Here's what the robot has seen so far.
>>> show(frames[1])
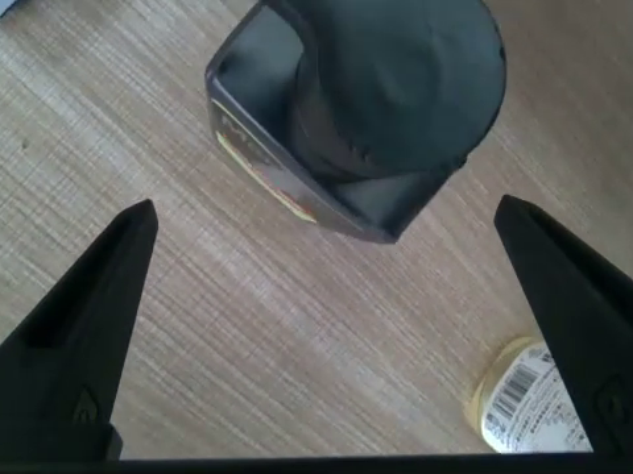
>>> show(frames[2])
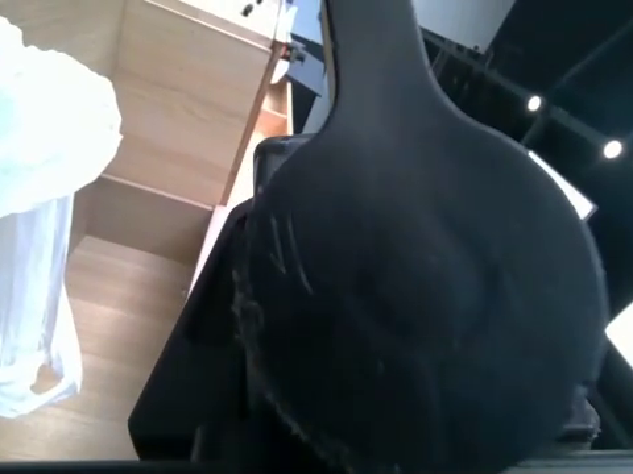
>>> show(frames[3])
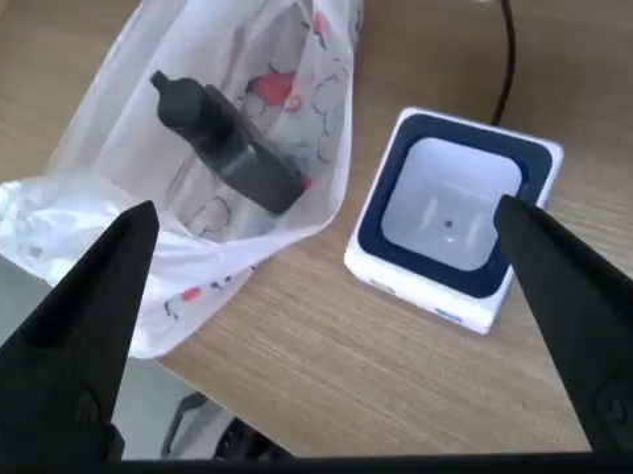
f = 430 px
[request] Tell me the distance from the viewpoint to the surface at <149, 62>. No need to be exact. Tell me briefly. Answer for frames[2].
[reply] The surface at <149, 62> sits about 705 millimetres away.
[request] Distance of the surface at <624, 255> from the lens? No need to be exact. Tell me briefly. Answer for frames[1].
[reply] That's 241 millimetres.
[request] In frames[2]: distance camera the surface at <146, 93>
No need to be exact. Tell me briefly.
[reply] Around 731 millimetres.
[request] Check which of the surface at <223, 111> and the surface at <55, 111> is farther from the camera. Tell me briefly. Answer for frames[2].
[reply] The surface at <223, 111>, I'd say.
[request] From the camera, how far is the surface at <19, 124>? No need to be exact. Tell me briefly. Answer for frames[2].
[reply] Its depth is about 295 millimetres.
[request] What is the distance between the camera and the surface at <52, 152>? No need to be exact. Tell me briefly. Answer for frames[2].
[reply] Approximately 312 millimetres.
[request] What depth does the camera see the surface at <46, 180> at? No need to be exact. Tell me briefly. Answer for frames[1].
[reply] The camera is 162 millimetres from the surface at <46, 180>.
